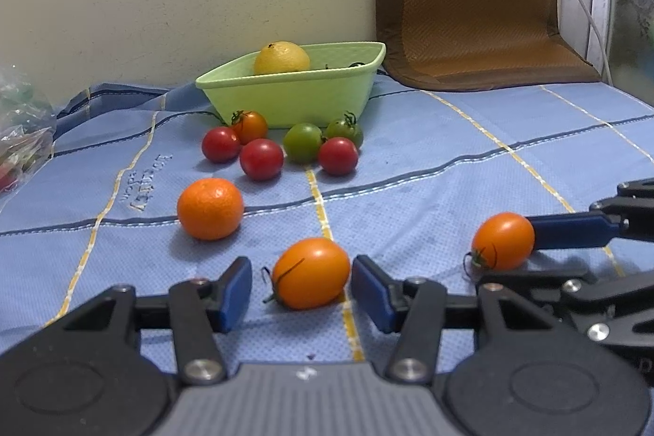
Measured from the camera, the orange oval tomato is 13.2 cm away.
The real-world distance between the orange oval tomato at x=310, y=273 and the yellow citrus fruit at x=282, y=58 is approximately 28.2 cm.
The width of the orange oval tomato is 3.3 cm.
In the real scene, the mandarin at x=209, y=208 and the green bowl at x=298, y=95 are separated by 13.7 cm, point to point.
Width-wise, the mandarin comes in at 3.6 cm.
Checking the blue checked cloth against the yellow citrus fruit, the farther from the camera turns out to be the yellow citrus fruit.
